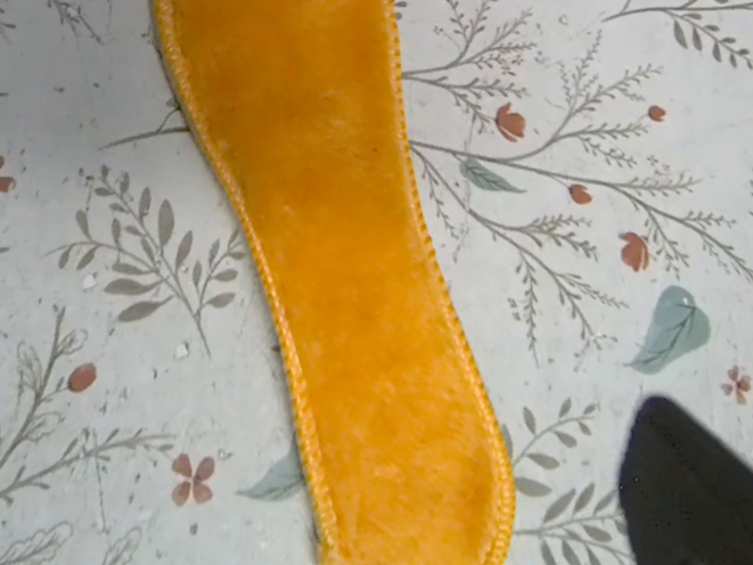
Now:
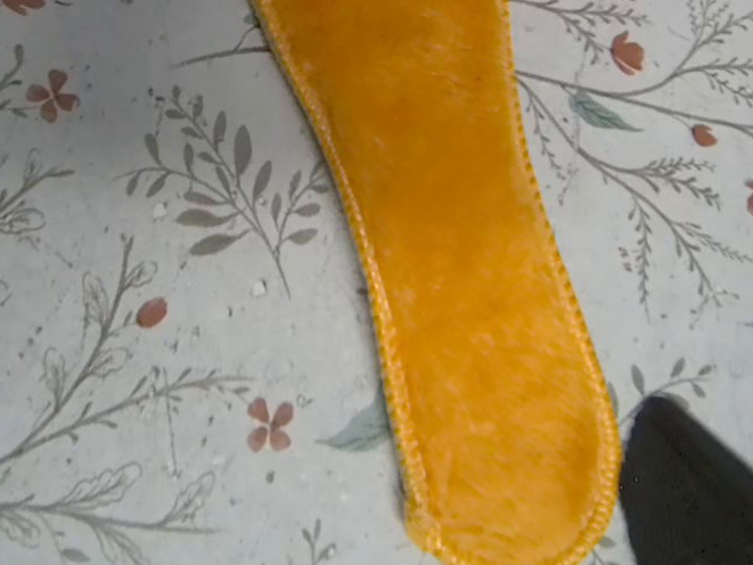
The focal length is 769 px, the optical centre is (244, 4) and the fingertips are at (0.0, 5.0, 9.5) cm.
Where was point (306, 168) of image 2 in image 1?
[224, 236]
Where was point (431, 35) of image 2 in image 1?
[333, 112]
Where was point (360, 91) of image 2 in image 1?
[270, 164]
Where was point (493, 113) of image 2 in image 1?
[390, 180]
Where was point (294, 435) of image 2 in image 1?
[215, 488]
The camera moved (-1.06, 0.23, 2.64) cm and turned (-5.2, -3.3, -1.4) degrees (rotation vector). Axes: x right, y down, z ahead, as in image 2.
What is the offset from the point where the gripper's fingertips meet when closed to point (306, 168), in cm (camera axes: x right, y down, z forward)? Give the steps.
Same point in image 1: (224, 236)
Lens distortion: small
Corrected for the turn = (224, 236) rotated by (5.2, 3.3, 1.4) degrees = (264, 162)
Parallax in x = 264 - 306 = -42 px
Pixels from centre = 264 - 244 = 20 px
Depth = (focal length · move right - pixels from centre · move ahead) / parallax = (769 · (-1.06) - 20 · 2.64) / (-42) = (-815.14 - 52.8) / (-42) = -867.94 / (-42) = 20.7 cm
Right of the camera ≈ 1.7 cm
Down from the camera ≈ 4.1 cm
From the fingertips = (right, down, depth) - fingertips = (1.7, 4.1, 20.7) - (0.0, 5.0, 9.5) = (1.7, -0.9, 11.2) cm
Is that point where the fingertips would close? no
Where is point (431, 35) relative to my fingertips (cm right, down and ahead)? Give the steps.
Same point in image 1: (333, 112)
Lens distortion: small
Corrected for the turn = (333, 112) rotated by (5.2, 3.3, 1.4) degrees = (375, 45)
Parallax in x = 375 - 431 = -56 px
Pixels from centre = 375 - 244 = 131 px
Depth = (focal length · move right - pixels from centre · move ahead) / parallax = (769 · (-1.06) - 131 · 2.64) / (-56) = (-815.14 - 345.84) / (-56) = -1160.98 / (-56) = 20.7 cm
Right of the camera = (x - centre x) · depth / focal length = (431 - 244) · 20.7 / 769 = 5.0 cm
Down from the camera = (y - centre y) · depth / focal length = (35 - 4) · 20.7 / 769 = 0.8 cm
From the fingertips = (right, down, depth) - fingertips = (5.0, 0.8, 20.7) - (0.0, 5.0, 9.5) = (5.0, -4.2, 11.2) cm
Is that point where the fingertips would close? no
